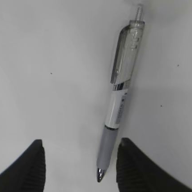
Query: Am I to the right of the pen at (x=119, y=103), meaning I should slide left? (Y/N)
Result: N
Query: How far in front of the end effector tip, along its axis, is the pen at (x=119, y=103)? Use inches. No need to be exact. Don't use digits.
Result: Two inches
